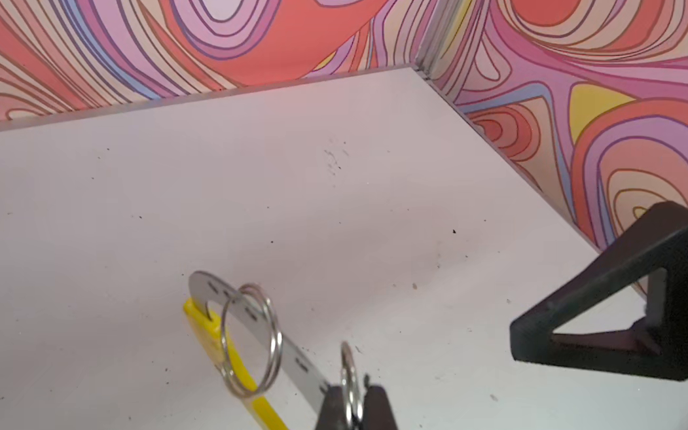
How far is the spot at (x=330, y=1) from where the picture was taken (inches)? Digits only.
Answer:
27.8
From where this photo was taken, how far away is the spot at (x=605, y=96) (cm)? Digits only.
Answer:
65.9
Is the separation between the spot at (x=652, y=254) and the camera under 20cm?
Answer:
Yes.
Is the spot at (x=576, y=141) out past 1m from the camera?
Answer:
No.
